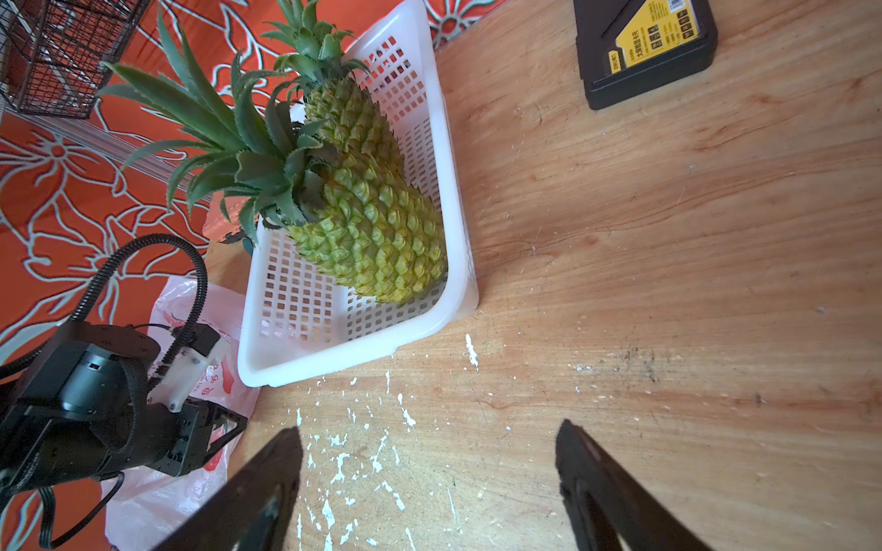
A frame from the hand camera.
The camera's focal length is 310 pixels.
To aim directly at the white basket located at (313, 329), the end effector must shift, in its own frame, down.
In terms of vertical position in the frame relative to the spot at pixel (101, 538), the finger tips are further up.
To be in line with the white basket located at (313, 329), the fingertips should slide 14 cm to the left.
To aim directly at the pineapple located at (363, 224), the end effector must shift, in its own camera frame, up.
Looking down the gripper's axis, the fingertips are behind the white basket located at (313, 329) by 24 cm.
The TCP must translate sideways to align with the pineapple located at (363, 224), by 5 cm to the left.
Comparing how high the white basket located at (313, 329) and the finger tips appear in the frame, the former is higher.
